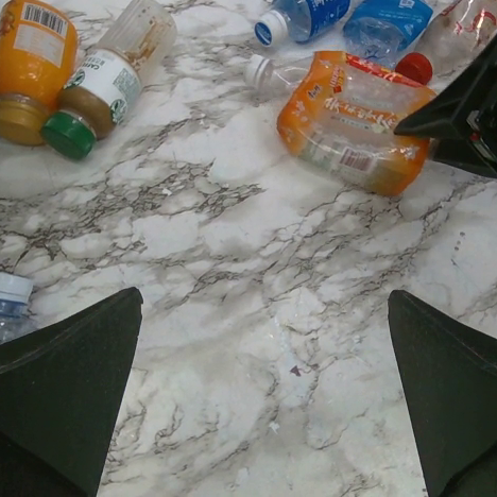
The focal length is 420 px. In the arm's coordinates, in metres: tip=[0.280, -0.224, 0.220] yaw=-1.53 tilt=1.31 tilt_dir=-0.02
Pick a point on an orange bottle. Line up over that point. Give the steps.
Orange bottle: at (35, 43)
Going straight down, the gripper lands at: (222, 376)
Error right in the picture ≈ -0.176 m
Error up in the picture ≈ 0.256 m
Picture right, in the arm's axes = (cos(yaw), sin(yaw)) = (cos(-1.53), sin(-1.53)) = (0.041, -0.999)
Picture up, in the arm's axes = (-sin(yaw), cos(yaw)) = (0.999, 0.041)
Move = error right * picture right + error up * picture up = -0.176 * (0.041, -0.999) + 0.256 * (0.999, 0.041) = (0.249, 0.186) m
Target = tip + move = (0.280, -0.224) + (0.249, 0.186) = (0.529, -0.038) m
Distance to move = sqrt(0.249^2 + 0.186^2) = 0.311 m
Lined up before the move (within 0.02 m)? 0.311 >= 0.02, so no
